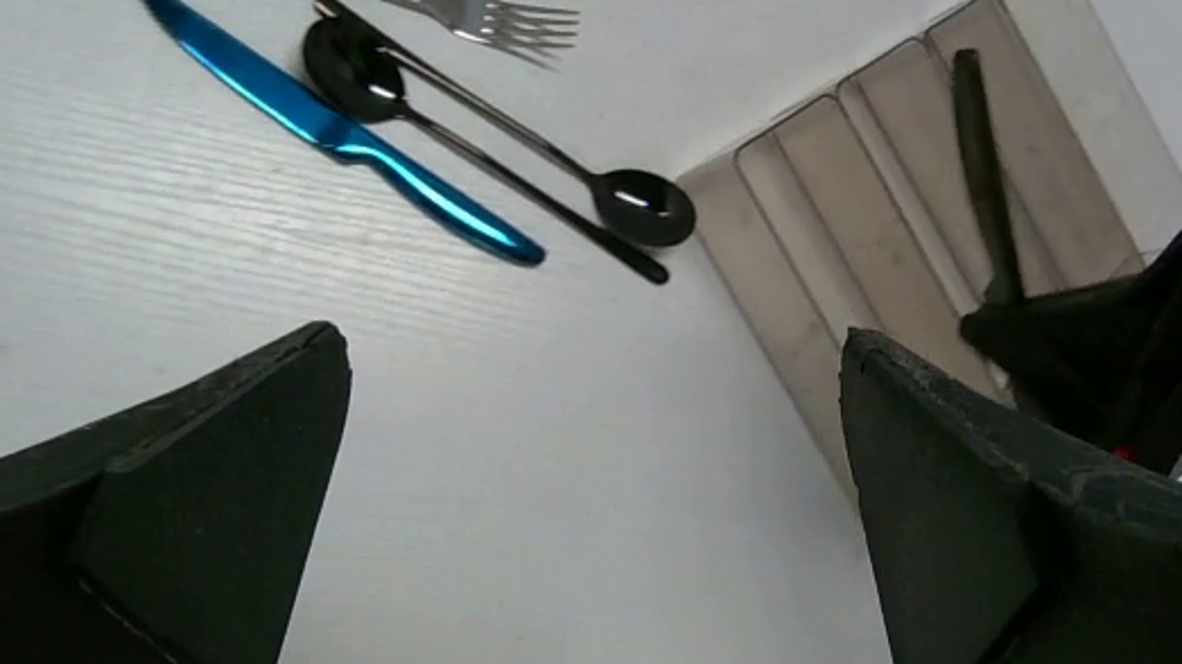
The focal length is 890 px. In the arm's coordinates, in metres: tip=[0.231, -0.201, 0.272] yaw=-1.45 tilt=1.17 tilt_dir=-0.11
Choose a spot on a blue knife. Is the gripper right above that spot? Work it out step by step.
Blue knife: at (256, 77)
Where the gripper would land: (312, 408)
Gap right in the image ≈ -0.036 m
Gap up in the image ≈ 0.141 m
Image right, in the arm's axes = (cos(yaw), sin(yaw)) = (cos(-1.45), sin(-1.45)) = (0.121, -0.993)
Image up, in the arm's axes = (-sin(yaw), cos(yaw)) = (0.993, 0.121)
Move = gap right * image right + gap up * image up = -0.036 * (0.121, -0.993) + 0.141 * (0.993, 0.121) = (0.136, 0.053) m
New position = tip + move = (0.231, -0.201) + (0.136, 0.053) = (0.367, -0.148) m
Distance to move = sqrt(0.136^2 + 0.053^2) = 0.146 m
Lined up (within 0.02 m)? 0.146 >= 0.02, so no
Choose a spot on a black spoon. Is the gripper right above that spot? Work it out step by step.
Black spoon: at (647, 208)
Where the gripper would land: (312, 408)
Gap right in the image ≈ 0.149 m
Gap up in the image ≈ 0.102 m
Image right, in the arm's axes = (cos(yaw), sin(yaw)) = (cos(-1.45), sin(-1.45)) = (0.121, -0.993)
Image up, in the arm's axes = (-sin(yaw), cos(yaw)) = (0.993, 0.121)
Move = gap right * image right + gap up * image up = 0.149 * (0.121, -0.993) + 0.102 * (0.993, 0.121) = (0.119, -0.136) m
New position = tip + move = (0.231, -0.201) + (0.119, -0.136) = (0.350, -0.337) m
Distance to move = sqrt(0.119^2 + (-0.136)^2) = 0.181 m
Lined up (within 0.02 m)? 0.181 >= 0.02, so no
